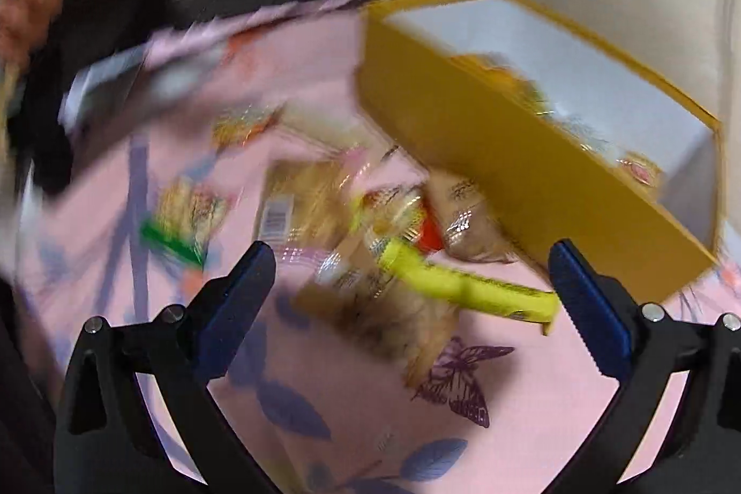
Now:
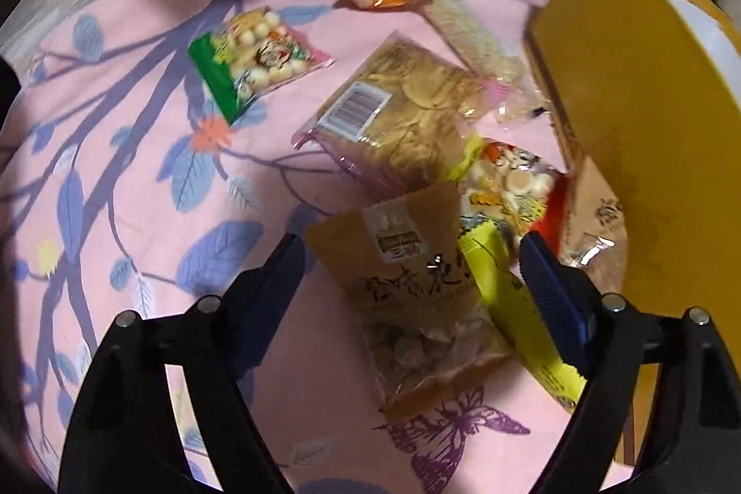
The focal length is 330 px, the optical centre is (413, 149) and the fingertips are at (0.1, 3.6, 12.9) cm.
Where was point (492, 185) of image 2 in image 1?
[382, 216]
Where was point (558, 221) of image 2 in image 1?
[432, 215]
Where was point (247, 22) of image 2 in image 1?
[171, 192]
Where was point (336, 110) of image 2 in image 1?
[264, 226]
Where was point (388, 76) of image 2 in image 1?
[284, 184]
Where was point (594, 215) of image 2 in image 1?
[452, 198]
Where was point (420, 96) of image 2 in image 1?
[309, 188]
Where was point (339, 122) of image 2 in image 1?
[270, 232]
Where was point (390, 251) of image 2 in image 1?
[342, 287]
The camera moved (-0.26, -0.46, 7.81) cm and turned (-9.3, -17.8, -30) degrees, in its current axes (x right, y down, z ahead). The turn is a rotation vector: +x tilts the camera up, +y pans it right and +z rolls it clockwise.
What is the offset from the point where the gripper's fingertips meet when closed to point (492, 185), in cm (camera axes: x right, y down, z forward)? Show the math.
In image 1: (382, 216)
Lens distortion: too large to triangulate
Depth by eye ≈ 15.3 cm
Right of the camera = (x - centre x) · depth / focal length = (492 - 413) · 15.3 / 330 = 3.7 cm
Down from the camera = (y - centre y) · depth / focal length = (185 - 149) · 15.3 / 330 = 1.7 cm
From the fingertips = (right, down, depth) - fingertips = (3.7, 1.7, 15.3) - (0.1, 3.6, 12.9) = (3.6, -1.9, 2.4) cm
Between the fingers? no
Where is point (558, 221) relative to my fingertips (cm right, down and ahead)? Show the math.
In image 1: (432, 215)
Lens distortion: too large to triangulate
Depth by eye ≈ 14.6 cm
Right of the camera ≈ 7.0 cm
Down from the camera ≈ 3.5 cm
From the fingertips = (right, down, depth) - fingertips = (7.0, 3.5, 14.6) - (0.1, 3.6, 12.9) = (6.9, -0.1, 1.7) cm
Between the fingers? no
